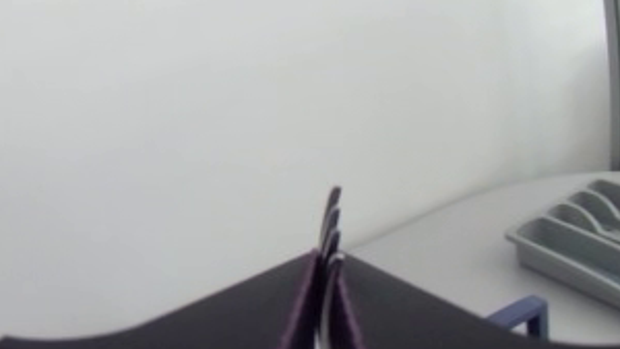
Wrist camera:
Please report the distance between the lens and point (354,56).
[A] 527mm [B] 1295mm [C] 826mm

C

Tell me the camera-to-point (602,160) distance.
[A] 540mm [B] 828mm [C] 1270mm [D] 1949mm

C

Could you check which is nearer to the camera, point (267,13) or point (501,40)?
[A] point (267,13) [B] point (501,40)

A

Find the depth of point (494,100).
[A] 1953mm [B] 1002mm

B

